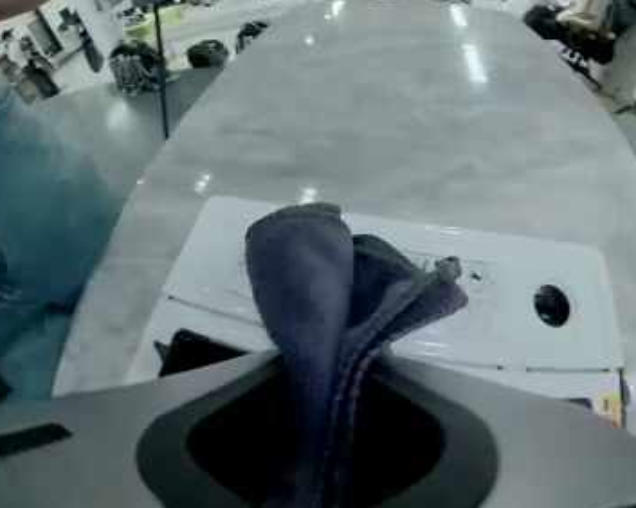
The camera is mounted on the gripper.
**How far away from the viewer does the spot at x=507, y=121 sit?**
0.285 m

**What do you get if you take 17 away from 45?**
28

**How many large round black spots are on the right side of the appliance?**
Just one

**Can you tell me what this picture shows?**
A gripper holds a dark grey cloth over a flat white appliance on a shiny grey table, with parts of a room in the background.

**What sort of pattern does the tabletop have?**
It has a faint, cloudy pattern like marble.

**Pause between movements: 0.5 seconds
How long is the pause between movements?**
The pause is 0.5 seconds.

